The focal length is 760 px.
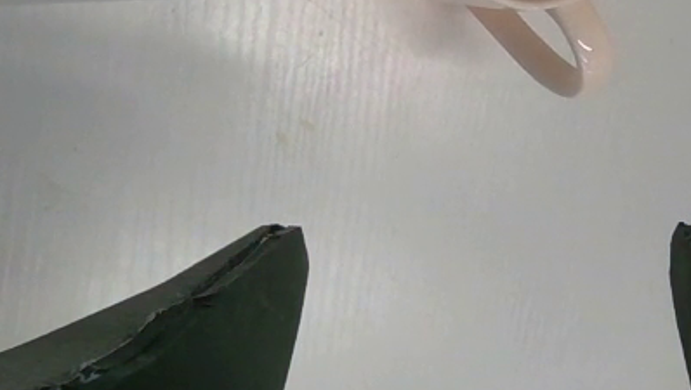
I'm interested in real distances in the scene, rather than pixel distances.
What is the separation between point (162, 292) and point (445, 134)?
215 millimetres

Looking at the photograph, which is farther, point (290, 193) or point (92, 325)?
point (290, 193)

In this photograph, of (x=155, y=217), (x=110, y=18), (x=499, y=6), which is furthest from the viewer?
(x=155, y=217)

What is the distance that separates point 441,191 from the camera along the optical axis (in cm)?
32.0

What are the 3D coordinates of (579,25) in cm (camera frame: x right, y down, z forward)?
(7.4, -5.4, 22.8)

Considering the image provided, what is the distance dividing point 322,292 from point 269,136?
0.225 feet

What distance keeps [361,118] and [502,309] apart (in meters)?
0.117

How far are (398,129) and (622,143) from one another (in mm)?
119

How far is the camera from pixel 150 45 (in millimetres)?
267

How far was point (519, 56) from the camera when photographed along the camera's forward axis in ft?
0.878

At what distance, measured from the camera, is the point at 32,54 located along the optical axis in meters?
0.256

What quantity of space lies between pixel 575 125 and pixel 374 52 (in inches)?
4.15

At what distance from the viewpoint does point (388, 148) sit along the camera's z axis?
0.307 meters

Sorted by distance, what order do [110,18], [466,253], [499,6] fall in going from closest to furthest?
[499,6] < [110,18] < [466,253]

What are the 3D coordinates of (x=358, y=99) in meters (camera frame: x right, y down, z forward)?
(0.006, -0.037, 0.297)

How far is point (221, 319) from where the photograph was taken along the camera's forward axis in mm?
111

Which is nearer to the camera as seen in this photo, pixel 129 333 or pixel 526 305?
pixel 129 333

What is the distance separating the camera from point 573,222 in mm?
349

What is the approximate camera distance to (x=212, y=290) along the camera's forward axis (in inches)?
4.36

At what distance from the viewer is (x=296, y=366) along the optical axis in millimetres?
320

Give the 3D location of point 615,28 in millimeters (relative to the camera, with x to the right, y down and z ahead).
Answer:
(124, -77, 329)

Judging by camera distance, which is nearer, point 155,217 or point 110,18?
point 110,18

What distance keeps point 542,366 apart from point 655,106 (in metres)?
0.140
